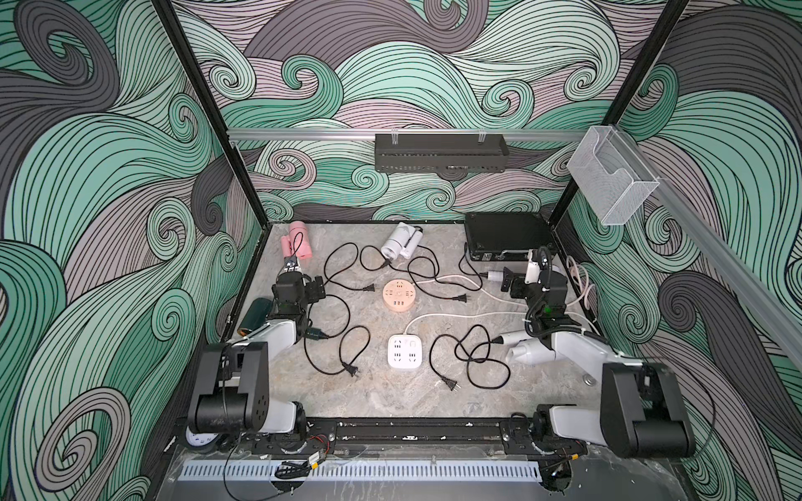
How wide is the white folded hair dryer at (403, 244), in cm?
12.2
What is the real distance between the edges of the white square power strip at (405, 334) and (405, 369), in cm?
9.6
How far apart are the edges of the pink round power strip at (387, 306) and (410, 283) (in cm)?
10.9
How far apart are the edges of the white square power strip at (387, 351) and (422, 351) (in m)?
0.101
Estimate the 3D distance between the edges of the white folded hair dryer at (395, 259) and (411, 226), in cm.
15.7
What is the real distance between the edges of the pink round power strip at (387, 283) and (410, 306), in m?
0.107
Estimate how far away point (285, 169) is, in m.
1.092
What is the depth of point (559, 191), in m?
1.167
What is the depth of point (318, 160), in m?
1.069
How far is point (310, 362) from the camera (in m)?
0.856
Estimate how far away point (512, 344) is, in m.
0.885
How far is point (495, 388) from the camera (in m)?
0.827
